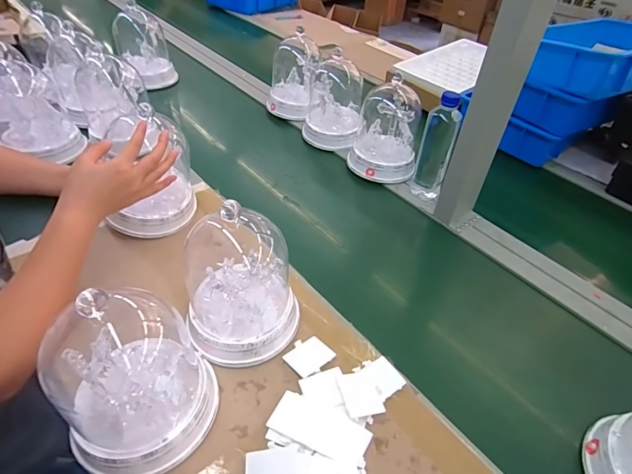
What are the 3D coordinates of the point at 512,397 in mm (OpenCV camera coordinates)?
(304, 248, 584)

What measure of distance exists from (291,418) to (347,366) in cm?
10.0

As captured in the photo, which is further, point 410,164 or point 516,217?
point 516,217

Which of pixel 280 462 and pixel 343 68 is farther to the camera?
pixel 343 68

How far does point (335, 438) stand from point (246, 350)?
0.15m

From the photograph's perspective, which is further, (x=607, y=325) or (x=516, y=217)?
(x=516, y=217)

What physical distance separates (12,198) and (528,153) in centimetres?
111.6

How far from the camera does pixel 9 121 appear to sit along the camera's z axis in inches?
33.29

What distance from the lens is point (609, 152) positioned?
971mm

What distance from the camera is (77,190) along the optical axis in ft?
1.72

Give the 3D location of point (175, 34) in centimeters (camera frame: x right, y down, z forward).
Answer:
(-40.4, -58.9, 116.1)

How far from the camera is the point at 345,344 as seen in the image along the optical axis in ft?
1.79

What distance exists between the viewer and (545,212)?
3.305 ft

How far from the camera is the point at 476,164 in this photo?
0.66 m

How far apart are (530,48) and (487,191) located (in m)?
0.57

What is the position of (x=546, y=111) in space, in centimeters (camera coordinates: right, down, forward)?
(52.0, -28.2, 84.8)

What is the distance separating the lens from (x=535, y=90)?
846mm

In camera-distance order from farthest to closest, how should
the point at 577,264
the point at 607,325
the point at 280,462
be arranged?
the point at 577,264, the point at 607,325, the point at 280,462

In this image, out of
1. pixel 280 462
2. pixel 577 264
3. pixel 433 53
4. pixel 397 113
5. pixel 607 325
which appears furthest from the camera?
pixel 433 53

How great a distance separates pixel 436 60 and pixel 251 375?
3.750 ft

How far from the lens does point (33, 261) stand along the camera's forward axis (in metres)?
0.51

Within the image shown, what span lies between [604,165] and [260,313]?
3.022ft

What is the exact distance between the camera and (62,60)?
961 mm
